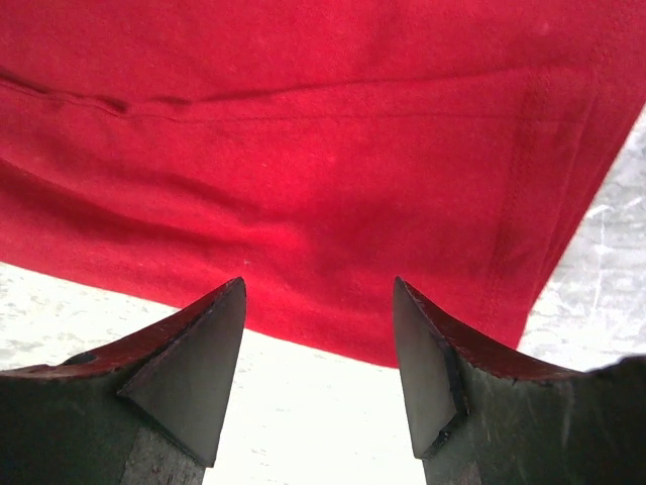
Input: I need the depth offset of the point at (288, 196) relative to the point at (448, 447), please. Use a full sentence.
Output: The depth gap between the point at (448, 447) and the farther point at (288, 196) is 4.8 inches.
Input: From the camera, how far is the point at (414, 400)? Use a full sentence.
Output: The z-distance from the camera to the point at (414, 400) is 4.2 inches.
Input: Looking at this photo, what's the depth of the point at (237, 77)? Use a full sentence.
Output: The picture puts the point at (237, 77) at a depth of 7.1 inches.
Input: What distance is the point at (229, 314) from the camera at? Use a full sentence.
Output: The camera is separated from the point at (229, 314) by 5.0 inches.
